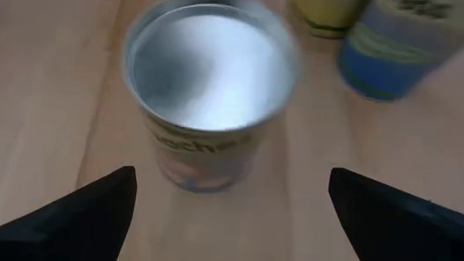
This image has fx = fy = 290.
Input: how much left or right till im lined up with the can at (212, 61)
Output: Left: 1.0 cm.
Input: Vertically, in the tool's frame, how far is it from the tool tip's line to the can at (212, 61)?
Output: Up: 4.4 cm.
Input: How far does the can at (212, 61) lie from the point of view of this shot?
Output: Approximately 11.1 cm.
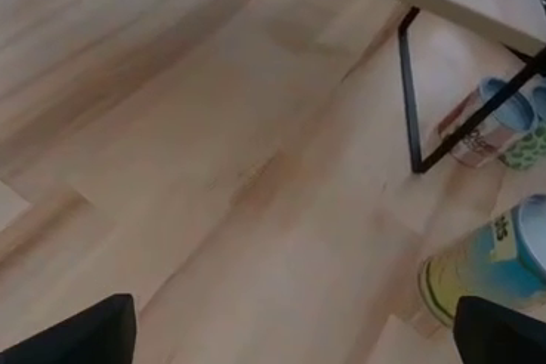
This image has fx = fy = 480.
Input: how much left or right till im lined up with the can at (526, 261)
Output: Right: 15.1 cm.
Input: How far does the can at (526, 261) lie from the point of view of this shot?
Output: Approximately 29.1 cm.
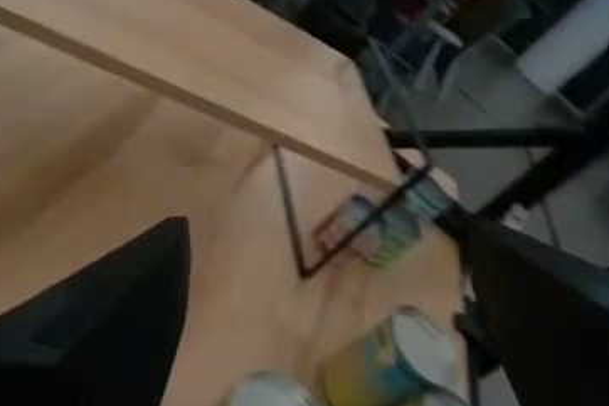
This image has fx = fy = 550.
Input: how much left or right till im lined up with the can at (397, 363)
Output: Right: 7.2 cm.
Input: How far does the can at (397, 363) lie from the point of view of this shot?
Output: Approximately 40.9 cm.
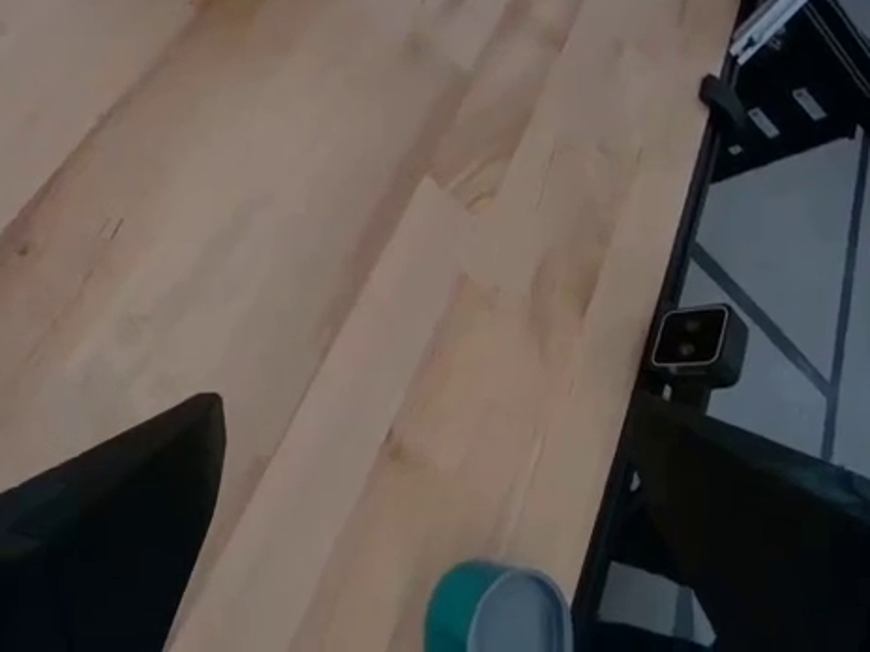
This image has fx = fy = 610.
Input: how much left or right till im lined up with the teal-rimmed can
Output: Right: 4.3 cm.
Input: How far does the teal-rimmed can lie from the point of view of this shot?
Output: Approximately 28.3 cm.
